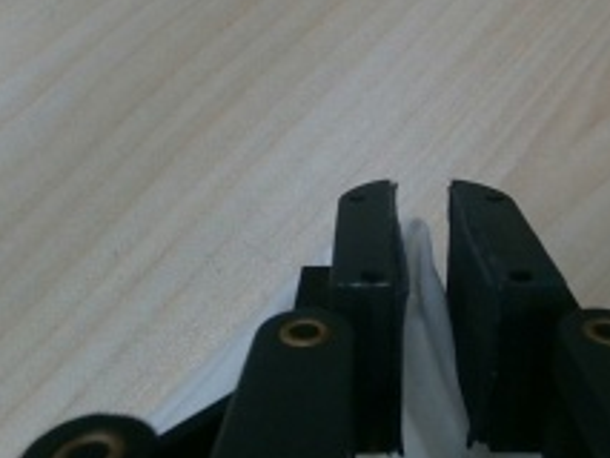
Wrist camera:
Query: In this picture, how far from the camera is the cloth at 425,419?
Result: Its depth is about 11.1 centimetres.
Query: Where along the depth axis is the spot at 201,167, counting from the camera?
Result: Estimated at 16.3 centimetres.
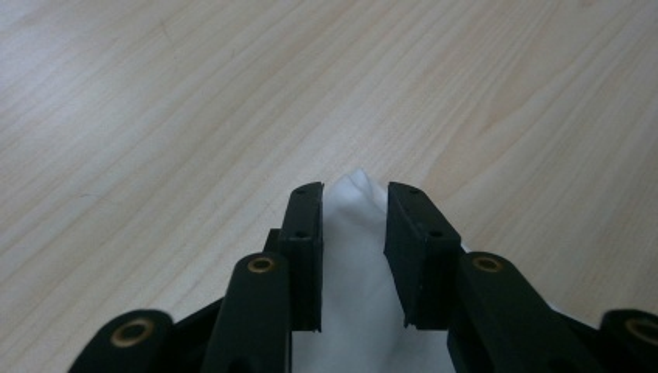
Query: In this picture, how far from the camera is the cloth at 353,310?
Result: Its depth is about 11.1 centimetres.
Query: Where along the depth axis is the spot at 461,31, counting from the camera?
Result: Estimated at 17.4 centimetres.
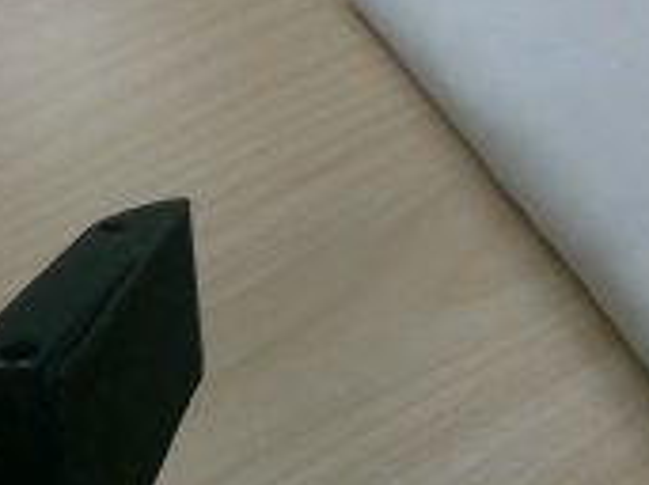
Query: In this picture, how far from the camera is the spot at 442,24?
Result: Its depth is about 22.5 centimetres.
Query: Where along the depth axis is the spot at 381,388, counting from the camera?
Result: Estimated at 18.5 centimetres.
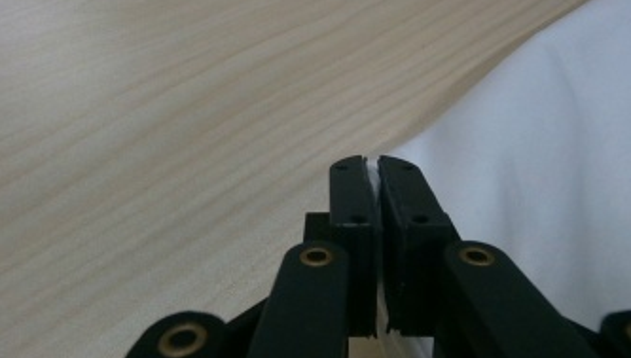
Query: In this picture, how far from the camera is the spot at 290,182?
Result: Its depth is about 16.6 centimetres.
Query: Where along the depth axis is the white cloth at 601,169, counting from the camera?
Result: Estimated at 17.1 centimetres.
